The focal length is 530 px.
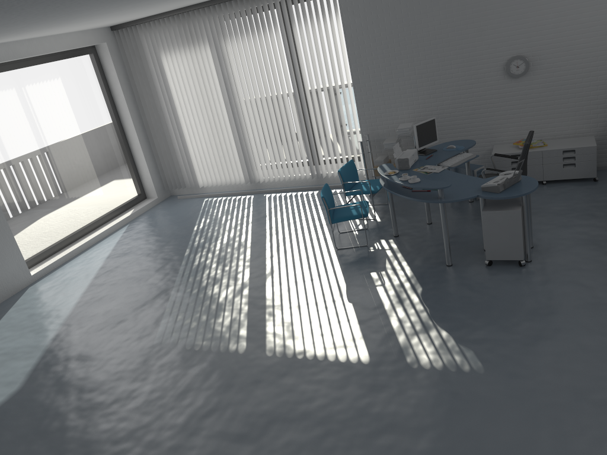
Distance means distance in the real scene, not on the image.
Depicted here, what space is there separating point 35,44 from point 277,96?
3.75 m

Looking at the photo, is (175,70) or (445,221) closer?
(445,221)

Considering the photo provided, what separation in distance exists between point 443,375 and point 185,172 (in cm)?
711

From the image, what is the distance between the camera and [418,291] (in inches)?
203

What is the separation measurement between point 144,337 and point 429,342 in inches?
114

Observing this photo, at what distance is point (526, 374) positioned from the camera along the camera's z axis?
12.5ft

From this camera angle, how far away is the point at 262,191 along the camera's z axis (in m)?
9.22

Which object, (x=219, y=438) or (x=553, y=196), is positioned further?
(x=553, y=196)

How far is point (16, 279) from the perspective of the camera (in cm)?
734

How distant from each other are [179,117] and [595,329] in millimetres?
7390

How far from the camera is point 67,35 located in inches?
325

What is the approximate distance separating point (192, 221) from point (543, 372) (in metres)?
6.10

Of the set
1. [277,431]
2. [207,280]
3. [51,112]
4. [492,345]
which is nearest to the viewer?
[277,431]

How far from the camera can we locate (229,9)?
26.7 feet

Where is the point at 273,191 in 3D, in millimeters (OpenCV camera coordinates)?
(-520, -633, 9127)

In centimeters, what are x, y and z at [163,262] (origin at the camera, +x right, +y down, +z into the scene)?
(-193, 48, 725)

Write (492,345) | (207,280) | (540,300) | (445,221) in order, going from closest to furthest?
1. (492,345)
2. (540,300)
3. (445,221)
4. (207,280)

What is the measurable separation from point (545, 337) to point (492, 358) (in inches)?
18.9

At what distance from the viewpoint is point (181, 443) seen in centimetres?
390

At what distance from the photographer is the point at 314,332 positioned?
4.89 meters

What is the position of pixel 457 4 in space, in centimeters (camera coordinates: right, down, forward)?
(200, -291, 685)

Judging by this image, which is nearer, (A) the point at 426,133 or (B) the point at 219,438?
(B) the point at 219,438

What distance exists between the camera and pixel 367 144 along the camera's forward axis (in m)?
8.14
